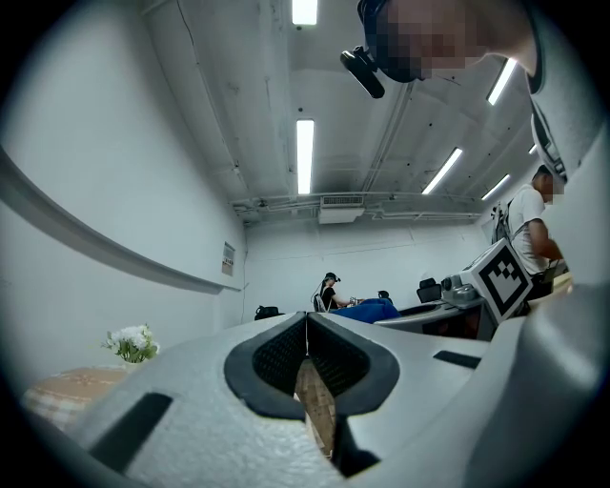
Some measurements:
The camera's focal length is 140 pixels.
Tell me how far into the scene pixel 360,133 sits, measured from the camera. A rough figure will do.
Approximately 1.9 m.

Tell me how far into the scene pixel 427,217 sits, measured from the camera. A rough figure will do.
Approximately 3.2 m.

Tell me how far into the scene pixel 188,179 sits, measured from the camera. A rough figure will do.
Approximately 1.3 m.

